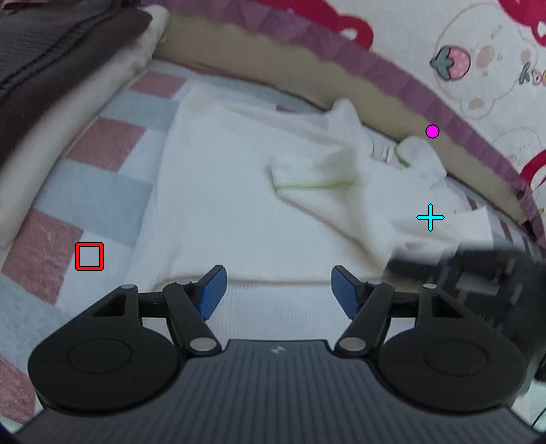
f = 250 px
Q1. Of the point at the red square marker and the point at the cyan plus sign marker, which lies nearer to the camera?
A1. The point at the red square marker

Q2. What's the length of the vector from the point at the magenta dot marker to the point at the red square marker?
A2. Roughly 52.2 centimeters

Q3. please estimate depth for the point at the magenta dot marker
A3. Roughly 38.7 centimeters

